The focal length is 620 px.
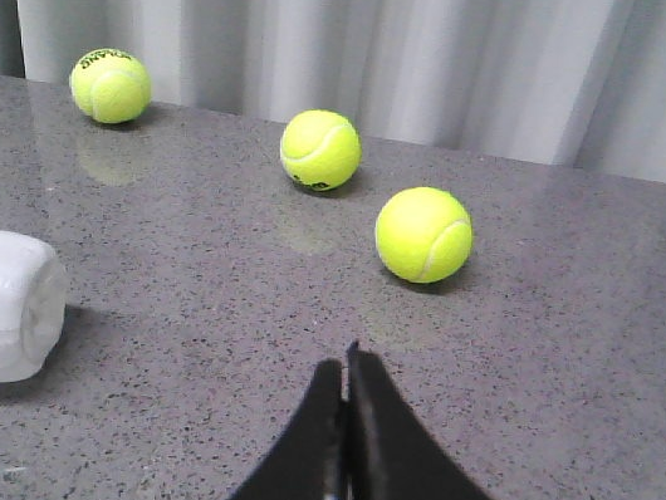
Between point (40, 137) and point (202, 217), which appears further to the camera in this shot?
point (40, 137)

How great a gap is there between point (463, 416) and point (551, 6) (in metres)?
0.416

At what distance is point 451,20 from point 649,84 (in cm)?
21.4

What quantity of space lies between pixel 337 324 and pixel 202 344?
83mm

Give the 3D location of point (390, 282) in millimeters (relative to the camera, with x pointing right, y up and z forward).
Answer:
(40, -22, 432)

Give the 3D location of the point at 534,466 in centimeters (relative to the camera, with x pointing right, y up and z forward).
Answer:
(10.2, -11.0, 31.9)

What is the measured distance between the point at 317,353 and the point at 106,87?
32.4cm

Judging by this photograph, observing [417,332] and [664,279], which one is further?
[664,279]

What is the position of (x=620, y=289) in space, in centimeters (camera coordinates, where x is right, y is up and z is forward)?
(21.4, -2.9, 46.4)

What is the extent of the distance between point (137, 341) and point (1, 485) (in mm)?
100

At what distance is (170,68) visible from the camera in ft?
2.042

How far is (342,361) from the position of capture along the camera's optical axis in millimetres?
360

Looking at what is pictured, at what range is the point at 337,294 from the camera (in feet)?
1.354

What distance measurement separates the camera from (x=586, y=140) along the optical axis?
0.663 m

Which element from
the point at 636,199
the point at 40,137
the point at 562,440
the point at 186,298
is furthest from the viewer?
the point at 636,199

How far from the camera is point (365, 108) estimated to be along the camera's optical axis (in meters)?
0.655

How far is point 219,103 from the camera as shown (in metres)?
0.662

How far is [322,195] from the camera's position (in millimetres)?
525

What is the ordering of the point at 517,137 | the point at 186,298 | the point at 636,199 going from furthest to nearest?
the point at 517,137 > the point at 636,199 > the point at 186,298

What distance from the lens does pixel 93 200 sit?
46.9 cm

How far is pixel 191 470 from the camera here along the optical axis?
29.1 cm

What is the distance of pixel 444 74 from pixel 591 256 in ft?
0.764

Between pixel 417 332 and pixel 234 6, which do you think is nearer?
pixel 417 332
